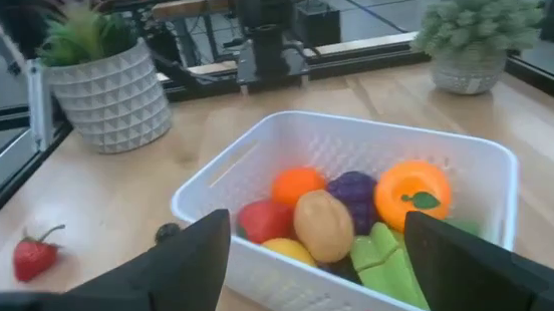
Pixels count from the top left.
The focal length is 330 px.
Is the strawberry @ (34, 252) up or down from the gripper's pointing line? Down.
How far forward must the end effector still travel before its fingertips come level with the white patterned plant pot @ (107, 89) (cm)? Roughly 32.3 cm.
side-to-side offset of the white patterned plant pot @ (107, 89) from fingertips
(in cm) Left 24.3 cm.
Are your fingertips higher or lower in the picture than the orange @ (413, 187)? Lower.
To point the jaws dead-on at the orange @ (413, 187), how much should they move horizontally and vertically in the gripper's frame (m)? Right 0.077 m and down 0.035 m.
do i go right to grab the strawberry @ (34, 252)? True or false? False.
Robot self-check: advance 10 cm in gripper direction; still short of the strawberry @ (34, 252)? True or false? True.
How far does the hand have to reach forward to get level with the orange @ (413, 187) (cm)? Roughly 11.8 cm.
